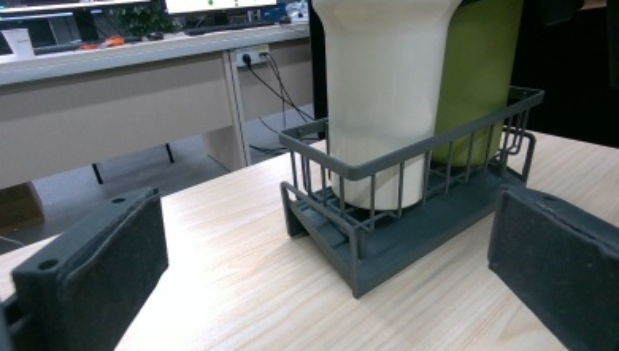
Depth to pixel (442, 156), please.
34.1 cm
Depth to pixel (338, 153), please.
25.7 cm
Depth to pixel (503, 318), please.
22.9 cm
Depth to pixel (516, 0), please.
26.9 cm
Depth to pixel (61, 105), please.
124.0 cm
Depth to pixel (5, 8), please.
134.1 cm
